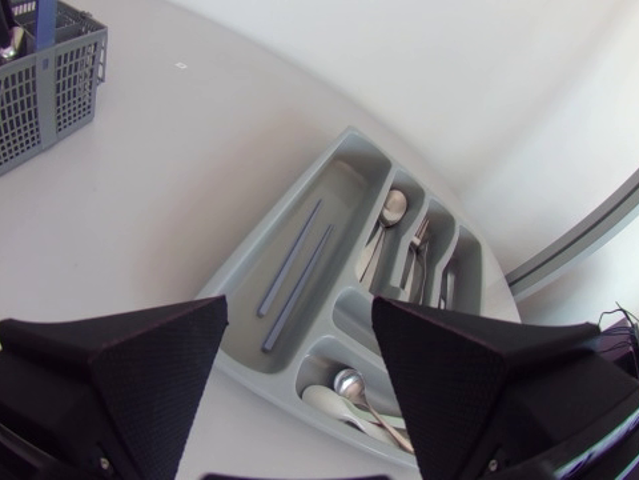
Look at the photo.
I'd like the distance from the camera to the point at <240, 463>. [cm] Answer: The distance between the camera and the point at <240, 463> comes out to 17.6 centimetres.
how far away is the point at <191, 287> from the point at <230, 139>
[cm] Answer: The real-world distance between the point at <230, 139> and the point at <191, 287> is approximately 21.0 centimetres.
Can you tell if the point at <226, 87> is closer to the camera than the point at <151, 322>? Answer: no
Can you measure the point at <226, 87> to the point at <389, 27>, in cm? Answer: distance from the point at <226, 87> to the point at <389, 27> is roughly 37.0 centimetres
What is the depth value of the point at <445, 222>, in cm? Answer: The camera is separated from the point at <445, 222> by 43.3 centimetres.
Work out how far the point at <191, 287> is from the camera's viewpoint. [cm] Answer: The distance between the lens and the point at <191, 287> is 23.6 centimetres.
